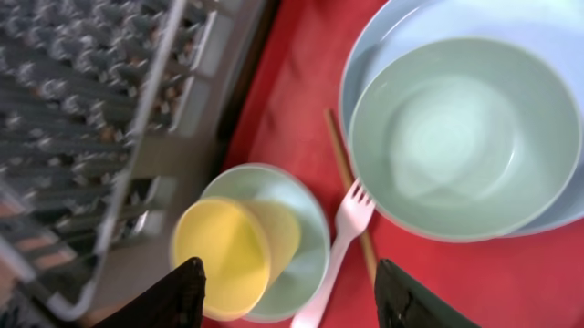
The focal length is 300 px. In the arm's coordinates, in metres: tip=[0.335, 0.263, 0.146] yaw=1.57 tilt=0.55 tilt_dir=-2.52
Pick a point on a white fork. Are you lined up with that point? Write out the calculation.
White fork: at (358, 206)
Going straight down, the gripper lands at: (354, 210)
Gap right in the image ~ 0.003 m
Gap up in the image ~ 0.003 m
Image right, in the arm's axes = (cos(yaw), sin(yaw)) = (cos(1.57), sin(1.57)) = (0.001, 1.000)
Image up, in the arm's axes = (-sin(yaw), cos(yaw)) = (-1.000, 0.001)
Move = gap right * image right + gap up * image up = 0.003 * (0.001, 1.000) + 0.003 * (-1.000, 0.001) = (-0.003, 0.003) m
Goal = tip + move = (0.335, 0.263) + (-0.003, 0.003) = (0.332, 0.266) m
Length of the move = sqrt((-0.003)**2 + 0.003**2) = 0.004 m
Lined up (within 0.02 m)? 0.004 < 0.02, so yes
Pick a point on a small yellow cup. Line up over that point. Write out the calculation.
Small yellow cup: at (217, 231)
Going straight down, the gripper lands at: (354, 210)
Gap right in the image ~ -0.082 m
Gap up in the image ~ -0.011 m
Image right, in the arm's axes = (cos(yaw), sin(yaw)) = (cos(1.57), sin(1.57)) = (0.001, 1.000)
Image up, in the arm's axes = (-sin(yaw), cos(yaw)) = (-1.000, 0.001)
Move = gap right * image right + gap up * image up = -0.082 * (0.001, 1.000) + (-0.011) * (-1.000, 0.001) = (0.011, -0.082) m
Goal = tip + move = (0.335, 0.263) + (0.011, -0.082) = (0.346, 0.181) m
Length of the move = sqrt(0.011**2 + (-0.082)**2) = 0.083 m
Lined up to begin with (within 0.02 m)? 0.083 >= 0.02, so no
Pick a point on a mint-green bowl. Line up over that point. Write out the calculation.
Mint-green bowl: at (465, 133)
Going straight down, the gripper lands at: (354, 210)
Gap right in the image ~ 0.079 m
Gap up in the image ~ 0.058 m
Image right, in the arm's axes = (cos(yaw), sin(yaw)) = (cos(1.57), sin(1.57)) = (0.001, 1.000)
Image up, in the arm's axes = (-sin(yaw), cos(yaw)) = (-1.000, 0.001)
Move = gap right * image right + gap up * image up = 0.079 * (0.001, 1.000) + 0.058 * (-1.000, 0.001) = (-0.058, 0.079) m
Goal = tip + move = (0.335, 0.263) + (-0.058, 0.079) = (0.277, 0.342) m
Length of the move = sqrt((-0.058)**2 + 0.079**2) = 0.098 m
Lined up to begin with (within 0.02 m)? 0.098 >= 0.02, so no
